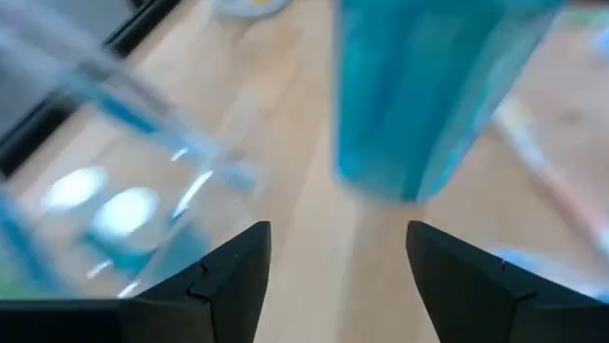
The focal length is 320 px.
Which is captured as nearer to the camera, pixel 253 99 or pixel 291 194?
pixel 291 194

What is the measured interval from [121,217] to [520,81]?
1.131 ft

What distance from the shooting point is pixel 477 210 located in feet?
0.73

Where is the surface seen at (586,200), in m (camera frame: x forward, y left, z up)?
(0.222, -0.202, -0.020)

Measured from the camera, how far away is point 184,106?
0.31 metres

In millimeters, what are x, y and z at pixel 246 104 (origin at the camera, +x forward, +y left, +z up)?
(308, 56, 64)

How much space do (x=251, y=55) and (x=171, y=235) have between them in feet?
0.84

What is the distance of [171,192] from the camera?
9.94 inches

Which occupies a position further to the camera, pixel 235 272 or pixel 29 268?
pixel 29 268

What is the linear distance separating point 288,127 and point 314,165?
0.163 ft

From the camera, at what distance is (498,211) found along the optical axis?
0.729ft

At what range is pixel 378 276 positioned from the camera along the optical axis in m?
0.20

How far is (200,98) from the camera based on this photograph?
318mm

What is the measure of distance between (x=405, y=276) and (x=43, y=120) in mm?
342

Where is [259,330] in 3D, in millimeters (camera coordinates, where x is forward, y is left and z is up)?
(188, 27, -95)

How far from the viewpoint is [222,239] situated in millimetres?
224

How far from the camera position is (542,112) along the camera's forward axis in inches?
10.82

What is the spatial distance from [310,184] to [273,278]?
7.7 centimetres

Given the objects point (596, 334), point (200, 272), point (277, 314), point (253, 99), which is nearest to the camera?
point (596, 334)

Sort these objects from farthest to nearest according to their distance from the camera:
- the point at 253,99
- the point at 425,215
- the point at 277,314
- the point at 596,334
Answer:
the point at 253,99 > the point at 425,215 > the point at 277,314 > the point at 596,334

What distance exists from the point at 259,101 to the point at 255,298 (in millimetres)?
247

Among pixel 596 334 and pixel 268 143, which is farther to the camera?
pixel 268 143

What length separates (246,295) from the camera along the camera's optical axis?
0.256 ft
